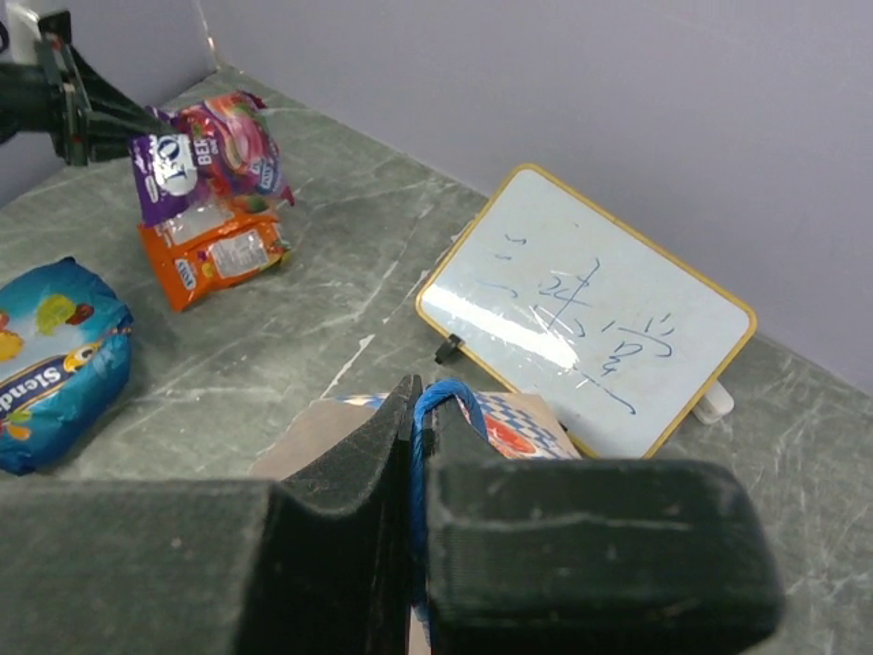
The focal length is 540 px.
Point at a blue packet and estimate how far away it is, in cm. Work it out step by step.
Position in the image: (64, 324)
Edges: (66, 258), (66, 453)
Size in the image = 453 - 258 = 195 px
Real size ≈ 20.2 cm
Depth = focal length × real size / size in the image = 540 × 20.2 / 195 = 55.9 cm
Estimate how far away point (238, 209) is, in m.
0.661
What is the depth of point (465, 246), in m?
0.604
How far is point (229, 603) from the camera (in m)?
0.032
